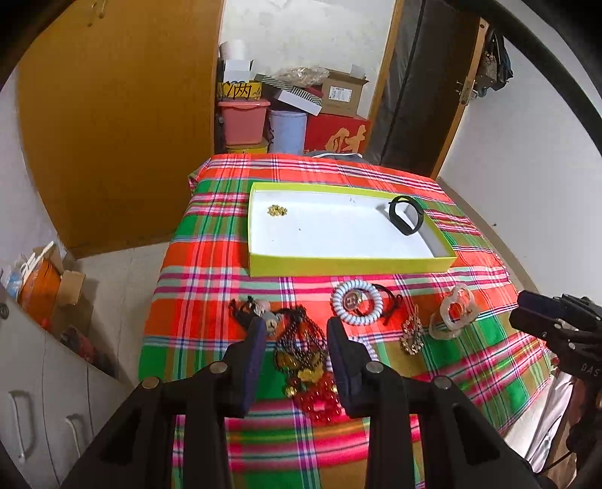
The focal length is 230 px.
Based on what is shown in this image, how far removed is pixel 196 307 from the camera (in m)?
0.208

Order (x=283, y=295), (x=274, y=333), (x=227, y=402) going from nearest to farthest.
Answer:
(x=227, y=402)
(x=274, y=333)
(x=283, y=295)

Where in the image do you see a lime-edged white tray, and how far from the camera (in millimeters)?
(352,263), 245 millimeters

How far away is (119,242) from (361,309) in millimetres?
1037

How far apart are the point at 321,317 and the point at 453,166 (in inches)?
85.31

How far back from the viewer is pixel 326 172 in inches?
17.54

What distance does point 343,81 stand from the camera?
2.964 feet

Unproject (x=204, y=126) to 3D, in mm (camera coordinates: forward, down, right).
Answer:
(610, -441, -304)

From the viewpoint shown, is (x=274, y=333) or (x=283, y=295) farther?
(x=283, y=295)

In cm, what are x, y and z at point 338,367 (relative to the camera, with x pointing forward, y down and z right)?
(8.7, 4.3, 1.6)

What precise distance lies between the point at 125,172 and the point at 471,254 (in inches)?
39.79

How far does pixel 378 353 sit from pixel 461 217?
1.399 feet

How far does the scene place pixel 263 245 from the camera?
0.276 meters

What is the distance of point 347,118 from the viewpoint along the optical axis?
3.536 ft

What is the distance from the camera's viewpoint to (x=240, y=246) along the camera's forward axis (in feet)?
0.889

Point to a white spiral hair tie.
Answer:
(354,301)

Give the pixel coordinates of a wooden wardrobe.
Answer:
(112, 132)

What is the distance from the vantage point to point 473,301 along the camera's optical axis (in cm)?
22.6

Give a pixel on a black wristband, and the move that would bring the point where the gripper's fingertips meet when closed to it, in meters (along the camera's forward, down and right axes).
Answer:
(406, 220), offset (0.238, -0.108, 0.188)

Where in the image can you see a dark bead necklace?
(301, 338)

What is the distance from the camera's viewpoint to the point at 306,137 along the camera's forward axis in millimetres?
1093
